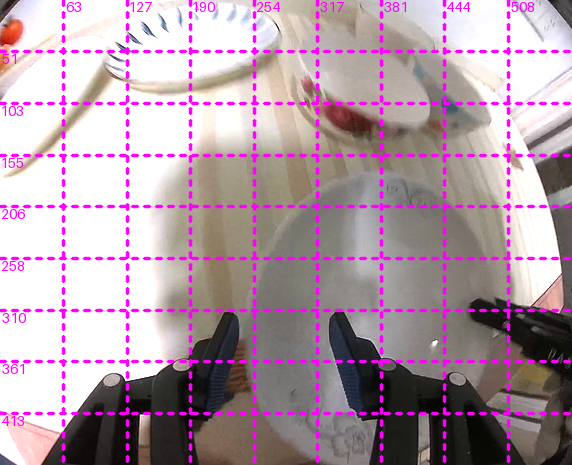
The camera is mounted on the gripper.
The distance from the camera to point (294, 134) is 199 mm.
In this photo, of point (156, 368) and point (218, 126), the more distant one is point (218, 126).
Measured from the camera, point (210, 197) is 170 mm away.
